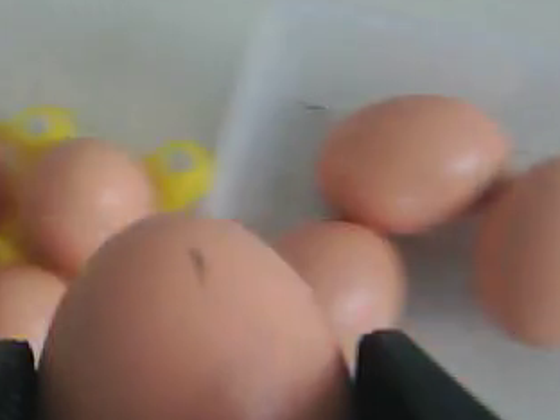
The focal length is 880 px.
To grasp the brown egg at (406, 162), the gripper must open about 5 cm.
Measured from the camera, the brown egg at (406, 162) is 26 cm away.
